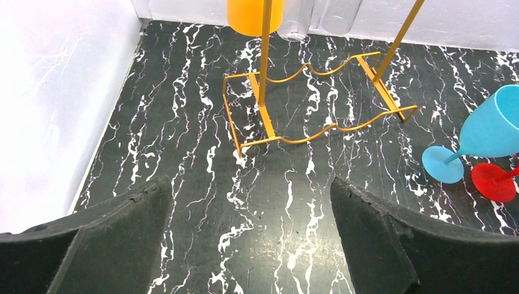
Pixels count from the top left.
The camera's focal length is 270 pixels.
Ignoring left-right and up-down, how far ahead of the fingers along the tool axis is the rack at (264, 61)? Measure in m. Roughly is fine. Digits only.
0.26
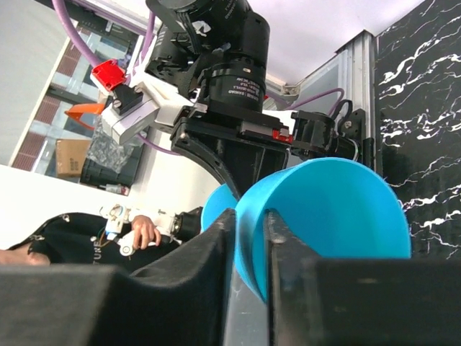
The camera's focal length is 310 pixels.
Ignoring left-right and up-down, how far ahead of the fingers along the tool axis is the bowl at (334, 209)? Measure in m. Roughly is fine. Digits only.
0.02
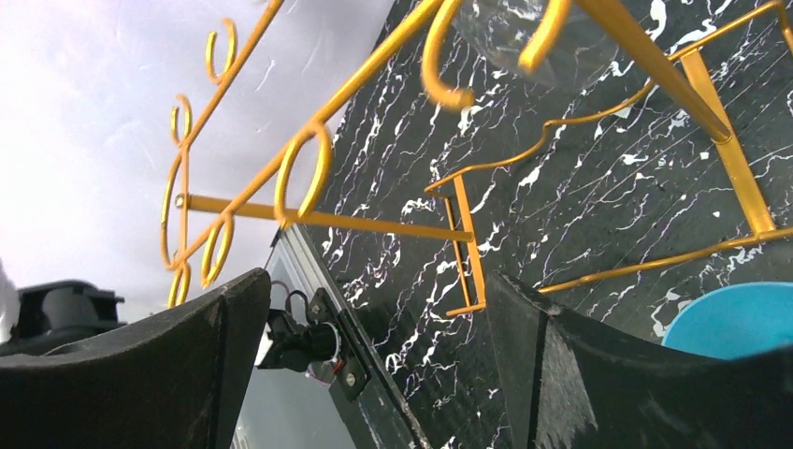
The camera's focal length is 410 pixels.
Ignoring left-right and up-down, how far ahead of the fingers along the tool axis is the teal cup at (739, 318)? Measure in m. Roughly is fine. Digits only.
0.01
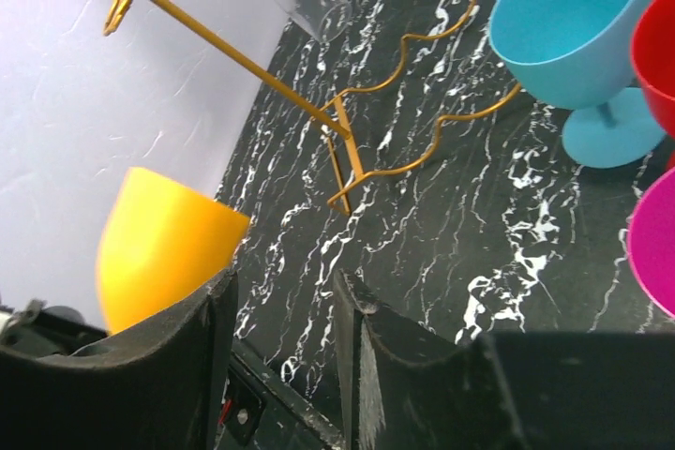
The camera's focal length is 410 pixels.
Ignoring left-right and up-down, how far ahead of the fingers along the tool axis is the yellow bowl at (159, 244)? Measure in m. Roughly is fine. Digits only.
0.06
